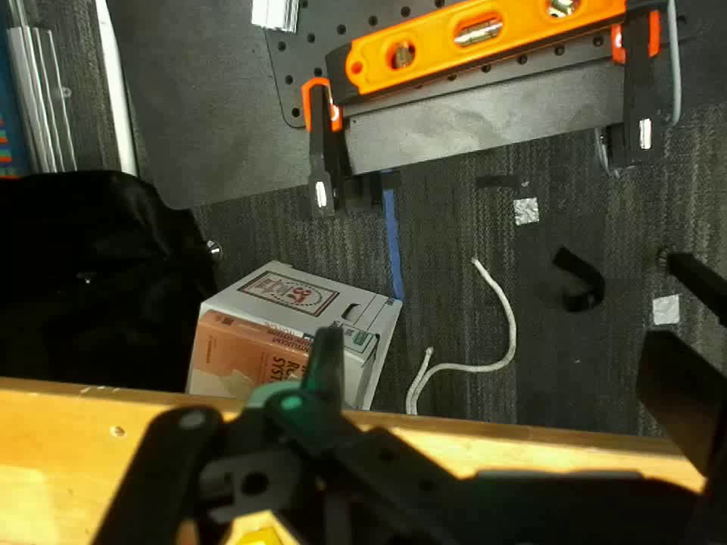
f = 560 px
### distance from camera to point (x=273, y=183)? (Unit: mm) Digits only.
486

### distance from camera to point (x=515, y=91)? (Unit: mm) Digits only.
406

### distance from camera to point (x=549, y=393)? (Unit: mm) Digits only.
1226

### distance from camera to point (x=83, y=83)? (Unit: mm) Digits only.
1371

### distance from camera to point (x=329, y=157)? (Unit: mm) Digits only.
431

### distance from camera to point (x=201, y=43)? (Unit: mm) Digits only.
473

